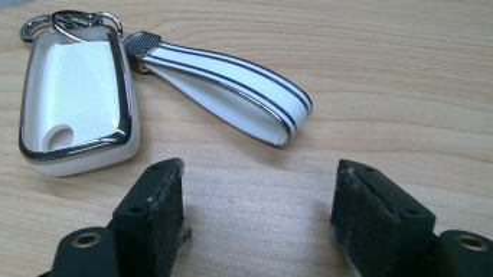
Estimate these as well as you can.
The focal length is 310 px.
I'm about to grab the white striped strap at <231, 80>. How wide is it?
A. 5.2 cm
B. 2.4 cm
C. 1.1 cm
B
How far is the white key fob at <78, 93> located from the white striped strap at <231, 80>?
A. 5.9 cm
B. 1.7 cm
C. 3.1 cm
A
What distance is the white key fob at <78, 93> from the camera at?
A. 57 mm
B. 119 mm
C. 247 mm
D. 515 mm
B
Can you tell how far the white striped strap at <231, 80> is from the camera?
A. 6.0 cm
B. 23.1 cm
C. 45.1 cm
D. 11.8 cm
D
